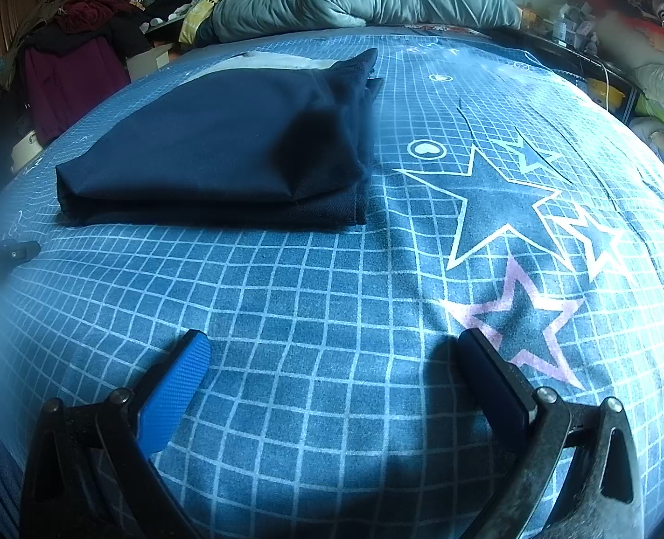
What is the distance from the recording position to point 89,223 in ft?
0.639

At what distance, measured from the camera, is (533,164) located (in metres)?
0.201

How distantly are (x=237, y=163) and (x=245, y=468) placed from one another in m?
0.166

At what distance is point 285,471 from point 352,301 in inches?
3.27

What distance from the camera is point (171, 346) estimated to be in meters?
0.125

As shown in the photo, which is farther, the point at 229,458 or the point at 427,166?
the point at 427,166

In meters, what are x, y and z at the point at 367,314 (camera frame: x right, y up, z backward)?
(0.017, -0.021, -0.135)

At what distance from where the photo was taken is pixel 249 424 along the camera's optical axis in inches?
4.09

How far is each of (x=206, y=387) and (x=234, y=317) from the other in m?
0.038

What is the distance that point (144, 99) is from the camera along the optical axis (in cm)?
45.8

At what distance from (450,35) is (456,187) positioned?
1070mm

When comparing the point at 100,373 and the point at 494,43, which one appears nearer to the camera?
the point at 100,373

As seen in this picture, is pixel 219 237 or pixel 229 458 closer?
pixel 229 458

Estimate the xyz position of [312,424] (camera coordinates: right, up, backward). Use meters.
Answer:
(-0.007, -0.062, -0.104)

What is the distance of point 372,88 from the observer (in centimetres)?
30.0

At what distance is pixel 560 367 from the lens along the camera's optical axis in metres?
0.104

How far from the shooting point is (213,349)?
0.126m
